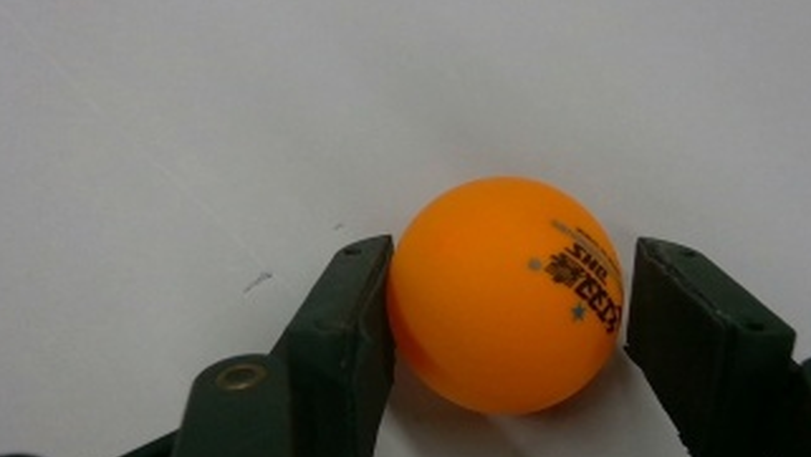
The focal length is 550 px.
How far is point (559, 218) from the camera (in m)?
0.074
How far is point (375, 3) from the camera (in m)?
0.135
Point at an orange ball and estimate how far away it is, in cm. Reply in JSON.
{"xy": [504, 278], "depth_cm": 6.8}
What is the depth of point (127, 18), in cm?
12.8
